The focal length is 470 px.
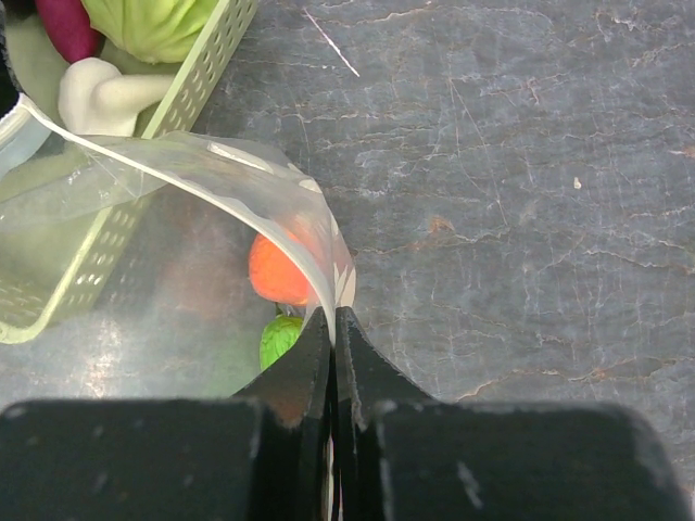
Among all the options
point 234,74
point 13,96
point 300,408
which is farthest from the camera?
point 234,74

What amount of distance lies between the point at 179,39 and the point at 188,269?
0.16 metres

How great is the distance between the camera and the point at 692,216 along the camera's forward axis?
1.327 ft

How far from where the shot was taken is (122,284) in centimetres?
34.0

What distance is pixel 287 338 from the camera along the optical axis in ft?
0.99

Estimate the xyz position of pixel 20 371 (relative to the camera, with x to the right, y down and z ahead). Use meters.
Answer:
(-0.234, 0.080, 0.328)

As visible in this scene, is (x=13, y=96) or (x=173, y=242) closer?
(x=13, y=96)

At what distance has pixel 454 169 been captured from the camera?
1.241ft

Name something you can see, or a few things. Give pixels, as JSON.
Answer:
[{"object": "zip-top bag", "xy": [152, 185]}]

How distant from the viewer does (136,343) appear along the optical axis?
340mm

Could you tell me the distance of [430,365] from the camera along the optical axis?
36.8cm

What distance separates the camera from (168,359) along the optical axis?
342 millimetres

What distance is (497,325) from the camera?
37.7 cm

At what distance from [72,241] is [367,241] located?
217 mm

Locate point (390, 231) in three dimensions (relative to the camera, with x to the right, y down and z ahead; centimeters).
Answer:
(3.3, -2.3, 36.9)

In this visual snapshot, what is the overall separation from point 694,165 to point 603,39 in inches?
5.28

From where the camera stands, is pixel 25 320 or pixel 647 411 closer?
pixel 25 320

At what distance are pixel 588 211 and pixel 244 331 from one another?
29.5 cm
